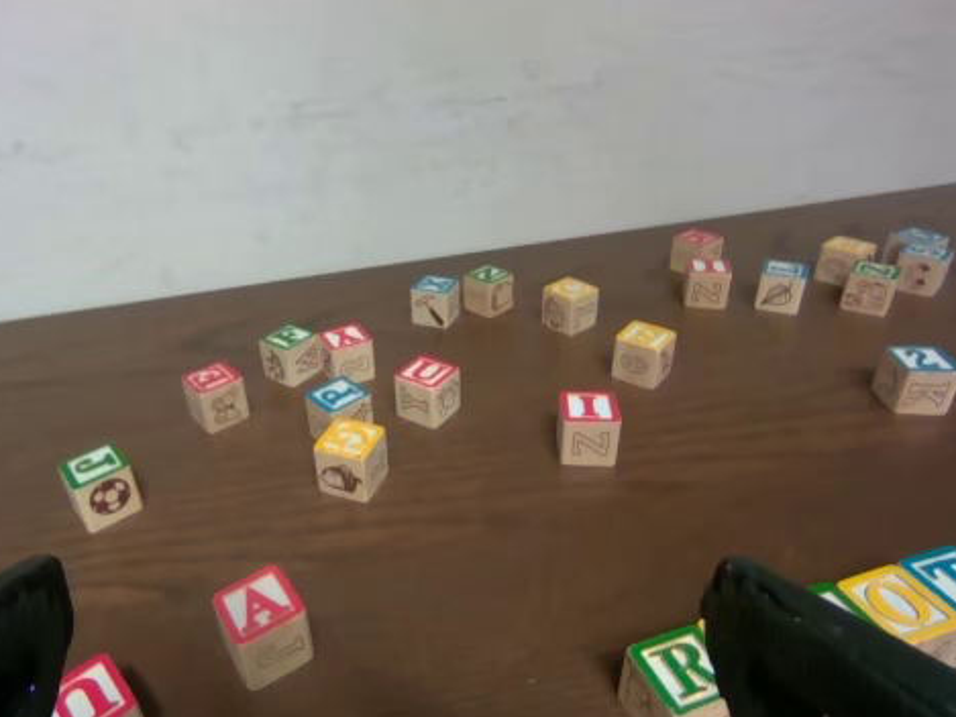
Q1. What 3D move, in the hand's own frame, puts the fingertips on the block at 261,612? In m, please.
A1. Left: 0.047 metres, down: 0.132 metres and forward: 0.119 metres

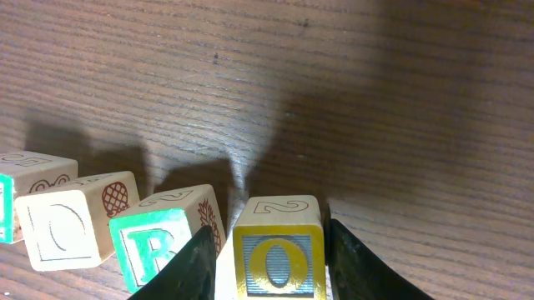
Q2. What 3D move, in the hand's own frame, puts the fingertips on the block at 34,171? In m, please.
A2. Left: 0.091 metres, up: 0.019 metres and forward: 0.021 metres

